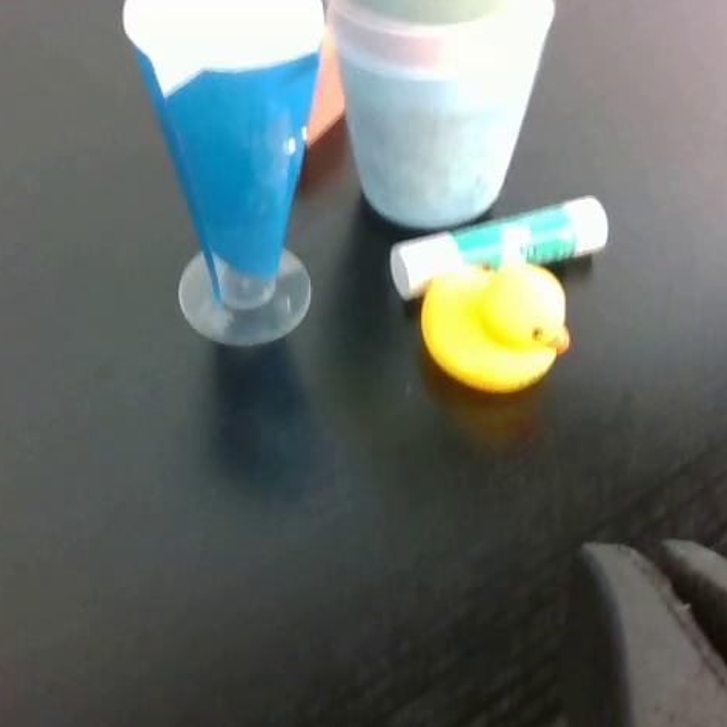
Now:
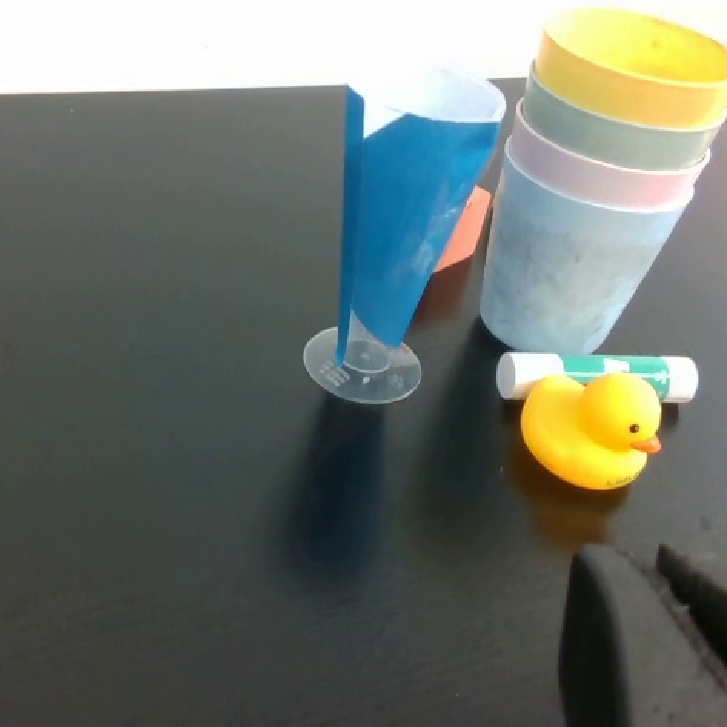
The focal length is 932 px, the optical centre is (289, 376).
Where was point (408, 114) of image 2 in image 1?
[205, 70]
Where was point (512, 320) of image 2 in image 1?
[391, 198]
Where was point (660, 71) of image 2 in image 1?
out of view
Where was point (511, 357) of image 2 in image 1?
[400, 254]
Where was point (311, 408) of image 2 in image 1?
[203, 365]
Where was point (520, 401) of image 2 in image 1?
[419, 302]
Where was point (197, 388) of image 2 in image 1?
[73, 377]
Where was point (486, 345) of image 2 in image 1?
[375, 227]
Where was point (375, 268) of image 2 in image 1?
[225, 218]
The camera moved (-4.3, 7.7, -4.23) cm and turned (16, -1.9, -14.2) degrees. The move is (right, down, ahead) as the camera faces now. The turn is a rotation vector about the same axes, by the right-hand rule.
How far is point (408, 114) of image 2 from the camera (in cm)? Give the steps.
Match in image 1: (205, 70)
Lens distortion: small
Without the rotation = (205, 70) rotated by (-16, 1.9, 14.2) degrees = (282, 332)
Shift in y = 332 - 114 = 218 px
Pixels from centre = 332 - 376 = -44 px
Depth = (focal length * move down - pixels from centre * move ahead) / shift = (932 * 7.7 - (-44) * (-4.23)) / 218 = (7176.4 - 186.12) / 218 = 6990.28 / 218 = 32.1 cm
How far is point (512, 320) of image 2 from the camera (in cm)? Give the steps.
Match in image 1: (391, 198)
Lens distortion: small
Without the rotation = (391, 198) rotated by (-16, 1.9, 14.2) degrees = (429, 492)
Shift in y = 492 - 320 = 172 px
Pixels from centre = 492 - 376 = 116 px
Depth = (focal length * move down - pixels from centre * move ahead) / shift = (932 * 7.7 - 116 * (-4.23)) / 172 = (7176.4 - (-490.68)) / 172 = 7667.08 / 172 = 44.6 cm
